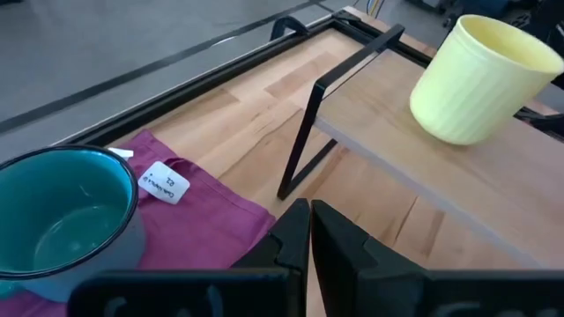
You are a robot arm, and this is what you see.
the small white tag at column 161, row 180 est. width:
4cm.
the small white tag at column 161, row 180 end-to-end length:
6cm.
